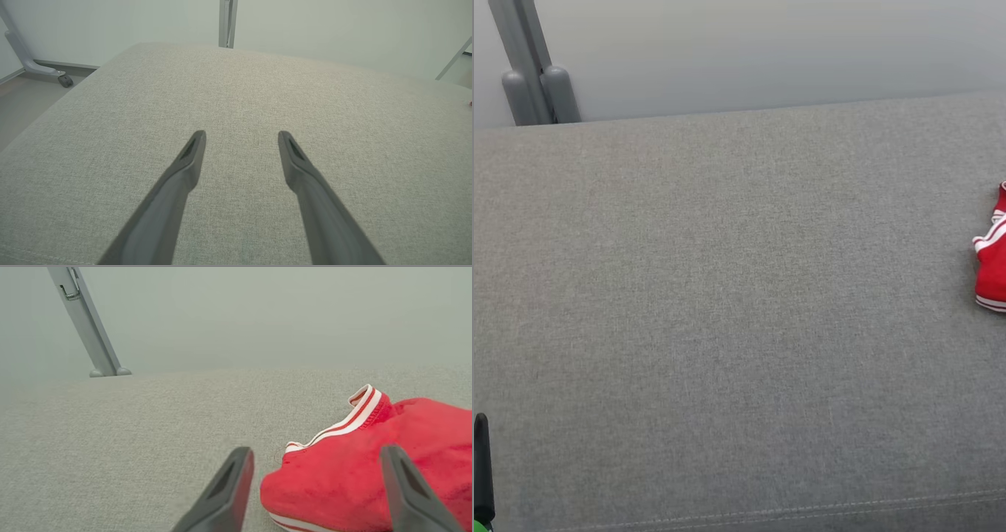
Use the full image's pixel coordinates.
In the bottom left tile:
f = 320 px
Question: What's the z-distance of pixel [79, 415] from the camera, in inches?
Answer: About 16.9 in.

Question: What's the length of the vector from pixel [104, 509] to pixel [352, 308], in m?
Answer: About 0.575 m.

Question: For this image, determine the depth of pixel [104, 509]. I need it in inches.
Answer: About 11.0 in.

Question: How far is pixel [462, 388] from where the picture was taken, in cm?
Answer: About 33.9 cm.

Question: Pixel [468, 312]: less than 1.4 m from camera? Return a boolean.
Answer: True

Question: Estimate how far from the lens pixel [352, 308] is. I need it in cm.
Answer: About 65.0 cm.

